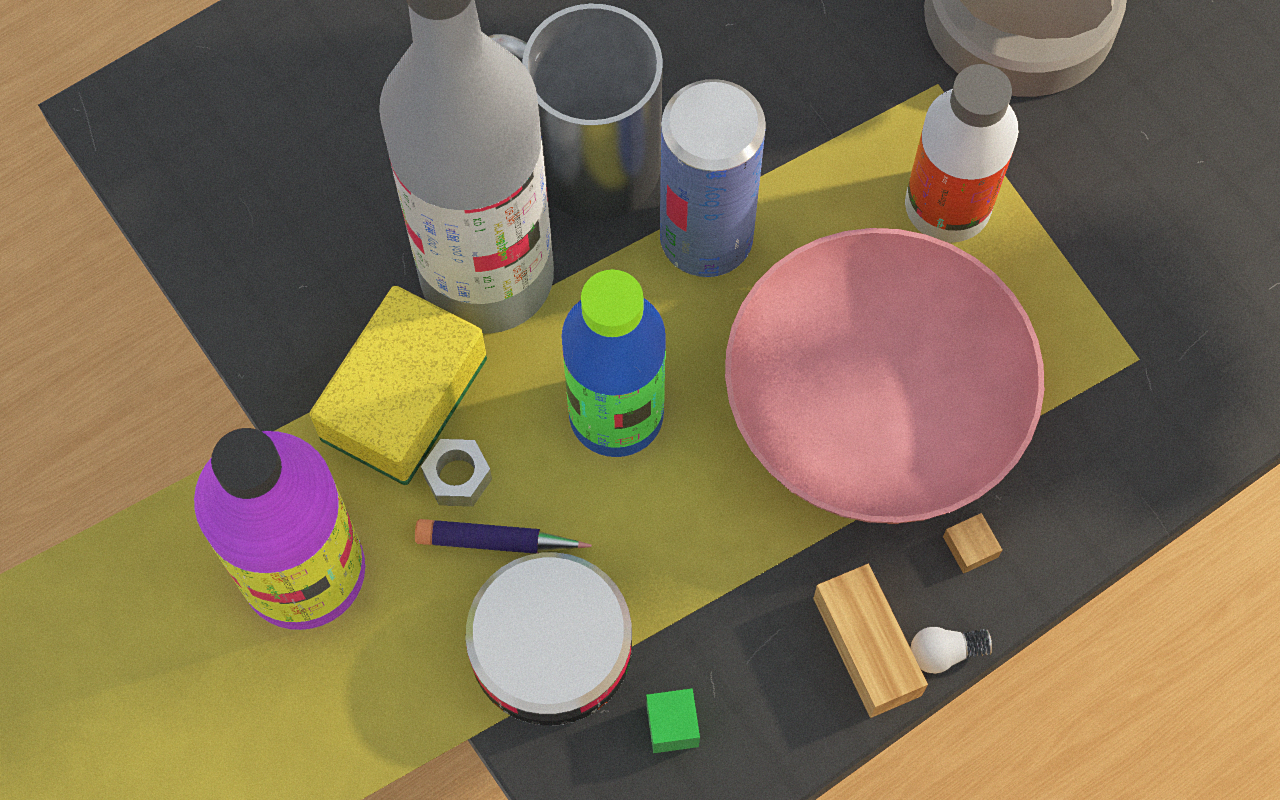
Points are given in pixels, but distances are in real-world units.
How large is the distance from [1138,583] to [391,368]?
932 millimetres

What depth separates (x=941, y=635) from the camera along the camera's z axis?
1044 millimetres

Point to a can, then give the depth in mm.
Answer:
(710, 176), 1028 mm

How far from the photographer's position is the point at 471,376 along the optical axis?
111.1 cm

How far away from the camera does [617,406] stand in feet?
3.39

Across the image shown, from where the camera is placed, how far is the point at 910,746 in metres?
1.74

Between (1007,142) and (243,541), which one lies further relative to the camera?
(1007,142)

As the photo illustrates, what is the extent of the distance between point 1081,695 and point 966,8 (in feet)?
2.57

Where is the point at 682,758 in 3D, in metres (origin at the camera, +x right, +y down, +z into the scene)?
(0.022, 0.185, 1.043)

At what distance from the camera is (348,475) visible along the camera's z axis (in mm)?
1100

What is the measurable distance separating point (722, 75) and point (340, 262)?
0.25 m

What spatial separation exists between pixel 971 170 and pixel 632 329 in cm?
21.9

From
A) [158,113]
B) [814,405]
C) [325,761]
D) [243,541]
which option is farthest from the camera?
[158,113]

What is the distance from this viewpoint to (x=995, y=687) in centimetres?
175.9

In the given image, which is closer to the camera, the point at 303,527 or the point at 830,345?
the point at 303,527

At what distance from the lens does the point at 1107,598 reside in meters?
1.79

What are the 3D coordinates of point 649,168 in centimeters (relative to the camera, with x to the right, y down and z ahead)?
(0.5, -13.0, 113.4)

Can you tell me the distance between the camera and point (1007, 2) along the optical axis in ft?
3.67
